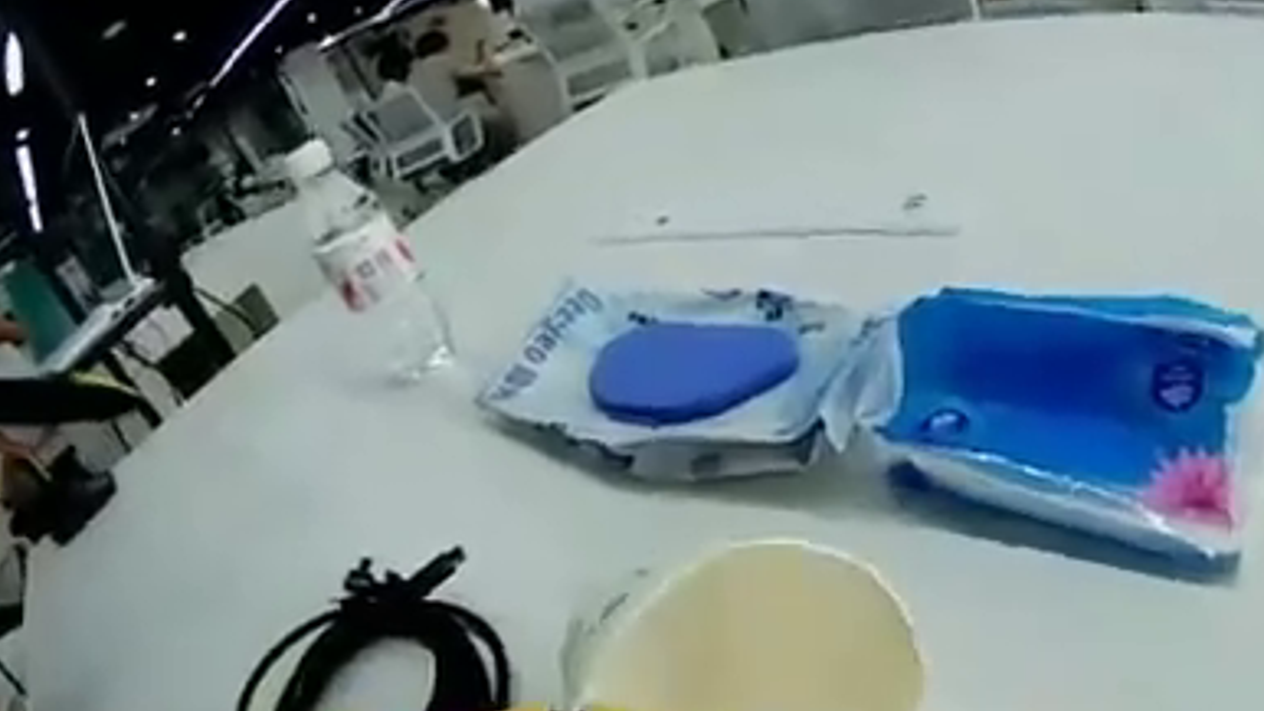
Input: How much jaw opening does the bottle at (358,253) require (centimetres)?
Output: 6 cm
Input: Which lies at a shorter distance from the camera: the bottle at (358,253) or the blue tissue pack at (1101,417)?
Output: the blue tissue pack
